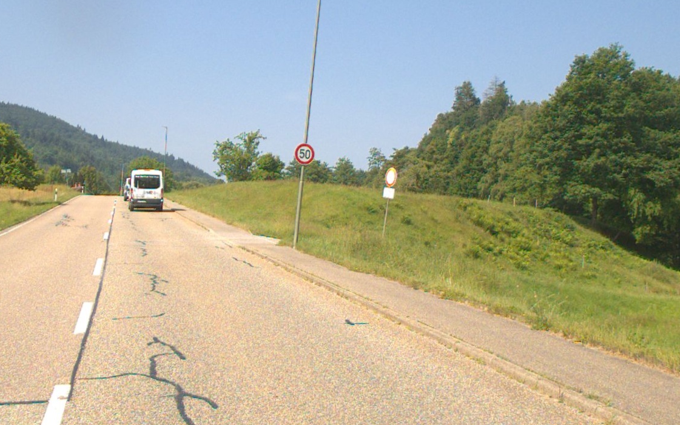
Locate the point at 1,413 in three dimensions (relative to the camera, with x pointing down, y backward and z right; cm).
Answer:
(134, -672, -237)

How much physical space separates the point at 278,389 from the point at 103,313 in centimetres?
504

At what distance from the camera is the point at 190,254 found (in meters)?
24.2

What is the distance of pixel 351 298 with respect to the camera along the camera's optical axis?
47.8ft

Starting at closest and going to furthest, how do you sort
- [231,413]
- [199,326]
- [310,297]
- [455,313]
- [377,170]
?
1. [231,413]
2. [199,326]
3. [455,313]
4. [310,297]
5. [377,170]

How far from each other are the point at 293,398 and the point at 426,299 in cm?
709

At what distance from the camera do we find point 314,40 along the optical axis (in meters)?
28.3

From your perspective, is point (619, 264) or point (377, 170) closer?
point (377, 170)

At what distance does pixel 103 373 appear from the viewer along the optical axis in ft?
27.2

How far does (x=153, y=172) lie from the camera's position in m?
58.4

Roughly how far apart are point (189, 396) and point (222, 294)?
7.38 metres

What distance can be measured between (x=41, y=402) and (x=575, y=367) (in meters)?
4.59

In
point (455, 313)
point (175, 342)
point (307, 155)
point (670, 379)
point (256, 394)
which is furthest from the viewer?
point (307, 155)

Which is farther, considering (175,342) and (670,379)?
(175,342)

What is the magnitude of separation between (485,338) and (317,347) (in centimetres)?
176

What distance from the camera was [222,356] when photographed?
360 inches

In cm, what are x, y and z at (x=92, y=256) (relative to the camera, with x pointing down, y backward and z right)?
(97, -2198, -563)

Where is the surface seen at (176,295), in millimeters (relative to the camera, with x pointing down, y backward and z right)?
(1179, -14458, -2437)

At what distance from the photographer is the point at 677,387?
8.13 meters

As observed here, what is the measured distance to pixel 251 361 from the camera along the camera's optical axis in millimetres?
9024

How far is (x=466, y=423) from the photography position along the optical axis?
22.2 ft

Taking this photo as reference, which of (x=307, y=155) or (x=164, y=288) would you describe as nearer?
(x=164, y=288)

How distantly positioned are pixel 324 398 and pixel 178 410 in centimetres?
112
